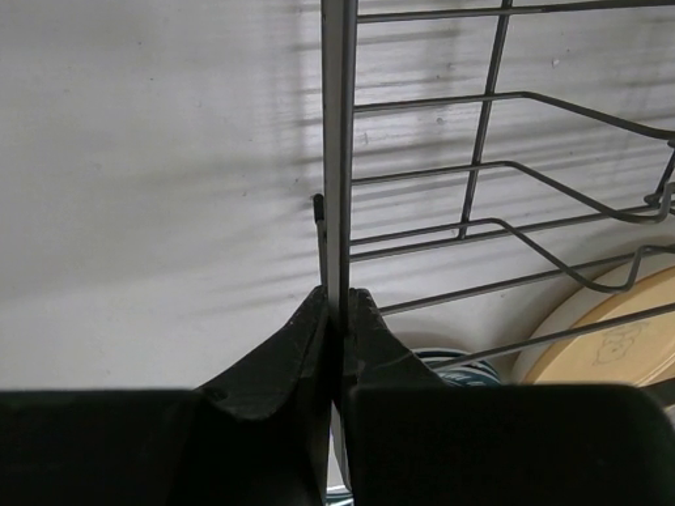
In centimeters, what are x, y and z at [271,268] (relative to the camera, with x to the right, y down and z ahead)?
(-3.1, 0.7, 24.5)

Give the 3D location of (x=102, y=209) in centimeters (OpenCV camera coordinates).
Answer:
(-9.1, -1.7, 20.2)

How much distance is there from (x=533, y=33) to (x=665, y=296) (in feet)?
0.703

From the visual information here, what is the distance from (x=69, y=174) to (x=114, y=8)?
0.063 m

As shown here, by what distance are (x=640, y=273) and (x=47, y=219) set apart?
1.049ft

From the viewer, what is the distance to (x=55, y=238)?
0.204 meters

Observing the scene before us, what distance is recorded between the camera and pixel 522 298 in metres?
0.319

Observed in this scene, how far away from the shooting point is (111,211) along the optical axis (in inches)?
8.00

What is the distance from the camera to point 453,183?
242mm

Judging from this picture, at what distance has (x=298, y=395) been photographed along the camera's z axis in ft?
0.246

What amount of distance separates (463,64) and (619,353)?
0.282 meters

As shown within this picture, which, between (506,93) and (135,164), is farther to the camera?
(506,93)

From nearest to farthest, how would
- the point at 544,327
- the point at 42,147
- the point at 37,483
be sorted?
the point at 37,483 → the point at 42,147 → the point at 544,327

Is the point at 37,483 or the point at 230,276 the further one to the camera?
the point at 230,276

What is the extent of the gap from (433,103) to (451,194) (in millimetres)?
52

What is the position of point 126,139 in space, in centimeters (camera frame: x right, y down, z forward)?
(-7.6, -4.1, 18.6)

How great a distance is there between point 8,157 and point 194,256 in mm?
79

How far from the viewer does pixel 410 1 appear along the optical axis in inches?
7.08

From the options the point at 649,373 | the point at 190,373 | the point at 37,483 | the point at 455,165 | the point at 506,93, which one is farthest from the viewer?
the point at 649,373

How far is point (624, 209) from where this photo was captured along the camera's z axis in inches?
11.48

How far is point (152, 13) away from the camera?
0.529 feet

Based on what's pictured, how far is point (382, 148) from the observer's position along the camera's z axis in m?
0.218

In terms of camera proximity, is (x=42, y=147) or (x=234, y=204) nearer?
(x=42, y=147)
